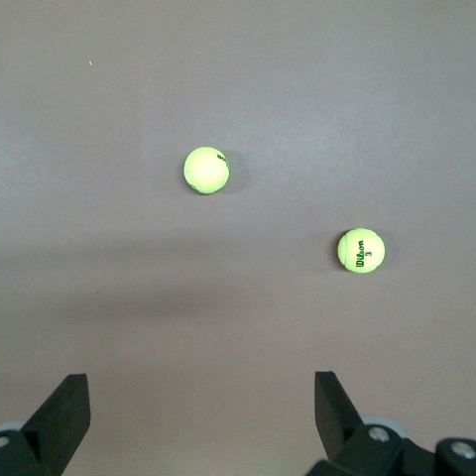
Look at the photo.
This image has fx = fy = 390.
In the direction the fingers point, how far is the yellow-green tennis ball near <206, 169> ahead of the jaws?
0.400 metres.
